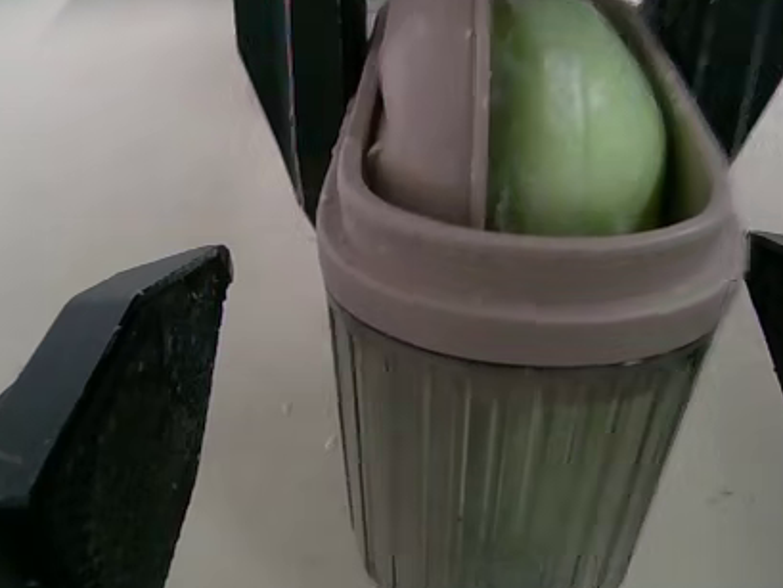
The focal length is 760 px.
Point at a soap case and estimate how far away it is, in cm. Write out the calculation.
Position in the image: (521, 475)
Opposite edges: (318, 224), (698, 371)
Size in pixels = √((698 - 318)² + (371 - 224)²) = 407 px
Physical size ≈ 4.2 cm
Distance from the camera = focal length × physical size / size in pixels = 760 × 4.2 / 407 = 7.8 cm
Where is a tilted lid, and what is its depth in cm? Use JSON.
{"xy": [433, 71], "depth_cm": 7.2}
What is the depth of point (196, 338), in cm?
8.8
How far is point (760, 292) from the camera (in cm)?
9.2
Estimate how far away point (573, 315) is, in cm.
6.6
